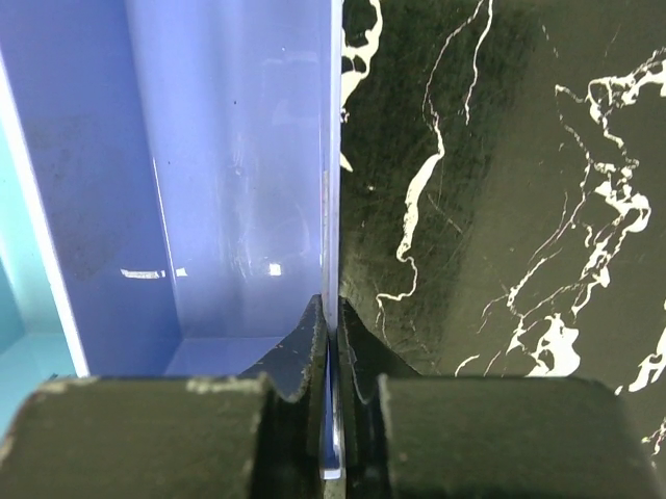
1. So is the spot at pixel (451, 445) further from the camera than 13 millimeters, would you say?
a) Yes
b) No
a
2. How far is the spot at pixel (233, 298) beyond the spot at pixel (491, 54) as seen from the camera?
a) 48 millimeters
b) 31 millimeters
b
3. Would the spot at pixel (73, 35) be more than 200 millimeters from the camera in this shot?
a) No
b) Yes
a
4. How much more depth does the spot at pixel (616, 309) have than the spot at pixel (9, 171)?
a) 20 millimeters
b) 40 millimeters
b
